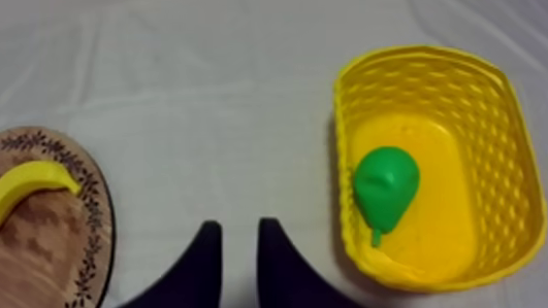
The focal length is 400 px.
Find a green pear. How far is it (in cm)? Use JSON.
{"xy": [385, 186], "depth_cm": 32.1}
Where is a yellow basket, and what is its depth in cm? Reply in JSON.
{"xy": [516, 152], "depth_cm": 31.0}
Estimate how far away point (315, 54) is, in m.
0.474
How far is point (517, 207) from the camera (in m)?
0.303
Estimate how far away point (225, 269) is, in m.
0.365
